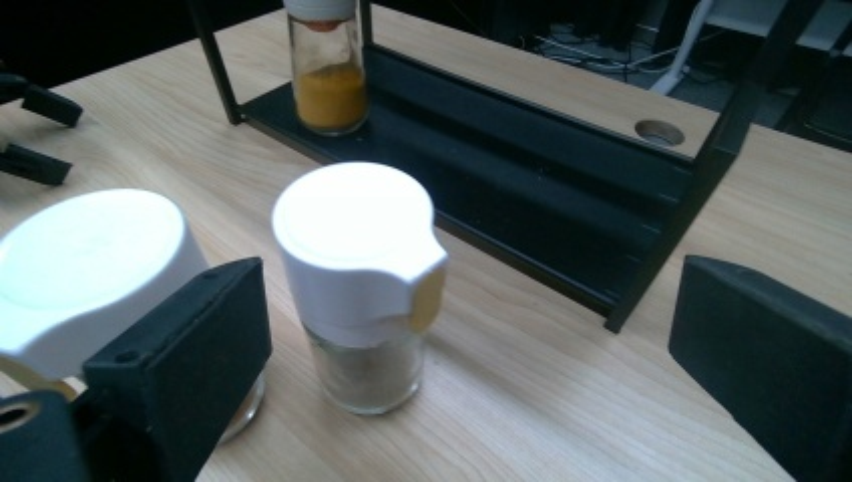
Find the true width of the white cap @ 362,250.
0.054 metres
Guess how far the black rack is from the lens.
0.350 metres
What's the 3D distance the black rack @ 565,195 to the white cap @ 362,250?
0.246 metres
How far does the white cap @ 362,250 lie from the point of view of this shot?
0.148 metres
